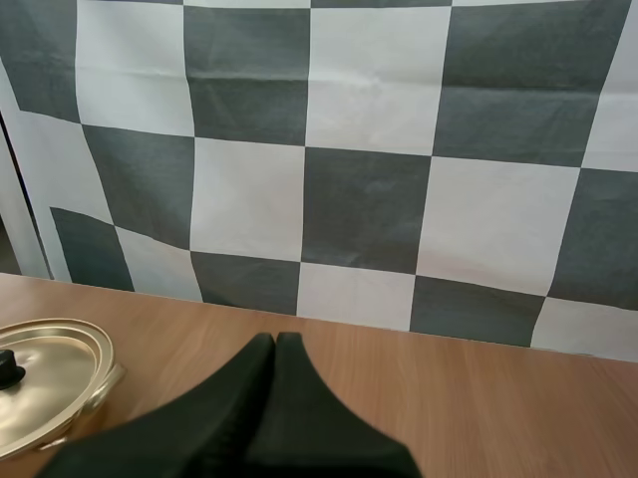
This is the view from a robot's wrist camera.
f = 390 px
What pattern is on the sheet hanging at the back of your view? It has a checkered pattern of dark grey and white squares.
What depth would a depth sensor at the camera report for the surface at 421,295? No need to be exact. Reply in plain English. It's 516 millimetres away.
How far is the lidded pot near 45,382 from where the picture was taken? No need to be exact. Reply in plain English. It's about 339 millimetres away.
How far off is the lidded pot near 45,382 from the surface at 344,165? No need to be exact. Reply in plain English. It's about 381 millimetres.
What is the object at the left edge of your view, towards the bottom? It is a gold-coloured pot with a lid that has a black knob.
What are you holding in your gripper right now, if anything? I'm not holding anything that I can see.
